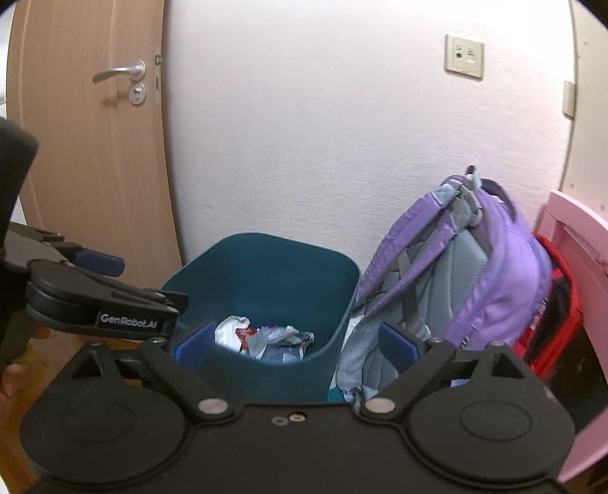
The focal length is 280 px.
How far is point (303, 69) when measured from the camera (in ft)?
1.689

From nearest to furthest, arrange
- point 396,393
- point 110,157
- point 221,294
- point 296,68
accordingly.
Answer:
1. point 396,393
2. point 221,294
3. point 296,68
4. point 110,157

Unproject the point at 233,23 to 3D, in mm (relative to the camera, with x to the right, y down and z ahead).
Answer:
(-157, -552, 487)

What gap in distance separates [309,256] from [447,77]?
1.499ft

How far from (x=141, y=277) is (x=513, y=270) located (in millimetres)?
969

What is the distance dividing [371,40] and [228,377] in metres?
0.631

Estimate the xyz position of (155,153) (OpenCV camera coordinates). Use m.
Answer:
(-0.366, -0.264, 0.619)

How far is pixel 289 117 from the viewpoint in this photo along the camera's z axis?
22.90 inches

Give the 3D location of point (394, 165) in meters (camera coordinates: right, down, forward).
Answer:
(0.202, -0.197, 0.564)

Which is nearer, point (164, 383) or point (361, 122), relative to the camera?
point (164, 383)

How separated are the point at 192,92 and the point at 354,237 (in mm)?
564

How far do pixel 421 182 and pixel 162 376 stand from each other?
0.610 meters

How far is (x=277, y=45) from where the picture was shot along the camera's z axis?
0.498 meters

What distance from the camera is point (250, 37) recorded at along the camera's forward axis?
500 mm

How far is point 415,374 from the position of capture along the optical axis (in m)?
0.069

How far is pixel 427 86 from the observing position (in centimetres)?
45.4

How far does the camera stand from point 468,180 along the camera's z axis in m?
0.377

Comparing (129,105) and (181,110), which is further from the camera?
(181,110)

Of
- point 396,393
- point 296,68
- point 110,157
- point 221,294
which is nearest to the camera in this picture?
point 396,393

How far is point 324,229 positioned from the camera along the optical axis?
695 millimetres

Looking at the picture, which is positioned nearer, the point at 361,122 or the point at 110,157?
the point at 361,122

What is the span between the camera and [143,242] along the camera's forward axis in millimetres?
765

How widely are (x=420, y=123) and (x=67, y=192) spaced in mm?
1030
